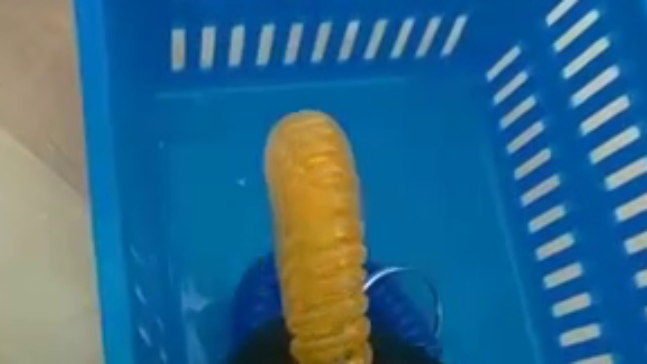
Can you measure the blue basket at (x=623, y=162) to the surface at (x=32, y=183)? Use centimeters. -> ~13.4 cm.
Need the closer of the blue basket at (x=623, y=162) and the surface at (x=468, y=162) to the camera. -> The blue basket at (x=623, y=162).
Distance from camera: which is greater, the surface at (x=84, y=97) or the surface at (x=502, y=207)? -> The surface at (x=502, y=207).
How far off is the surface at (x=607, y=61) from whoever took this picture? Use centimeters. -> ~16.7 cm.
